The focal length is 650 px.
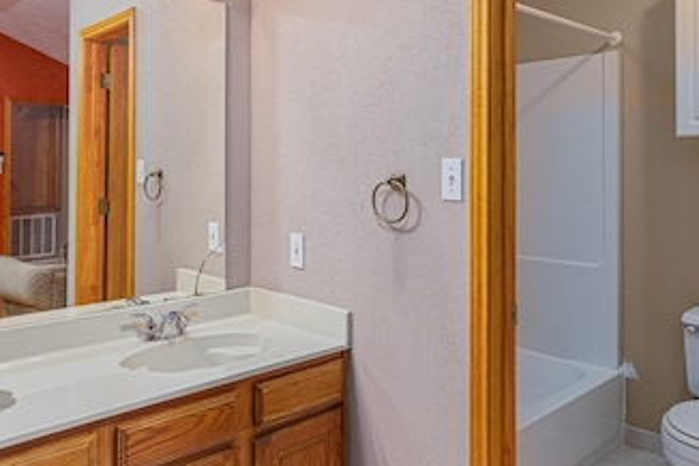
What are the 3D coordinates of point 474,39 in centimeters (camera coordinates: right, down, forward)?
(34, -52, 168)

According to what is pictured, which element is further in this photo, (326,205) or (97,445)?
(326,205)

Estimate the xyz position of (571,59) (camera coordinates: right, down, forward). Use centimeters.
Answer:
(111, -87, 312)

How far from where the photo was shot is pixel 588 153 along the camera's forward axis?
3124 mm

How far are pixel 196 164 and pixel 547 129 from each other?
183 centimetres

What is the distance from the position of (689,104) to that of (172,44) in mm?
1993

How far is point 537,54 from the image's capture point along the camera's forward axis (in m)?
3.30

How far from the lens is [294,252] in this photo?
2333 millimetres

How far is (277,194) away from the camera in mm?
2379

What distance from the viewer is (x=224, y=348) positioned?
2268mm

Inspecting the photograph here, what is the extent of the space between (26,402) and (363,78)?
1268 mm

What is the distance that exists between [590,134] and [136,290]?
86.3 inches

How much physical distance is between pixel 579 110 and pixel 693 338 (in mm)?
1158

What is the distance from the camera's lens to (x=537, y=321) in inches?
132

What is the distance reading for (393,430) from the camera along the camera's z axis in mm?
2045

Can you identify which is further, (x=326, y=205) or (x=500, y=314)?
(x=326, y=205)

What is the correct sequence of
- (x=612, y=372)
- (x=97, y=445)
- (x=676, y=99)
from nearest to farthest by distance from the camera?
(x=97, y=445) → (x=676, y=99) → (x=612, y=372)

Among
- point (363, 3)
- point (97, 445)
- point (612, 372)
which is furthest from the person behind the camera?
point (612, 372)

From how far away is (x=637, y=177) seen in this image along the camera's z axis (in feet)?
9.93

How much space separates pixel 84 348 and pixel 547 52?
8.33 feet

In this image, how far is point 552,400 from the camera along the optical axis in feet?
9.31

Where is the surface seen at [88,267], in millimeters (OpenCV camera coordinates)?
(-842, 103, 2160)

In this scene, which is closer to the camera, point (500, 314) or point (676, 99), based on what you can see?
point (500, 314)
